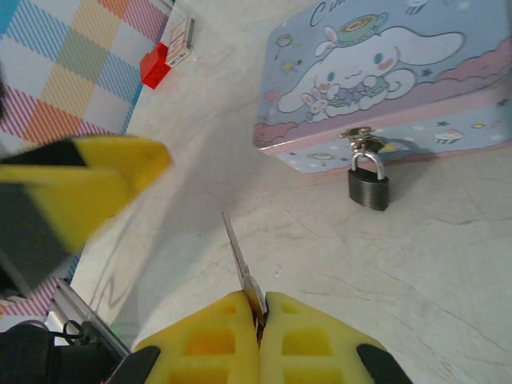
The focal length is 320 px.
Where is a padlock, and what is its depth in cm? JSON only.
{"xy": [369, 187], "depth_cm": 23.5}
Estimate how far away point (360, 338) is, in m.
0.066
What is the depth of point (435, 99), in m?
0.171
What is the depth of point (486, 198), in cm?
20.4
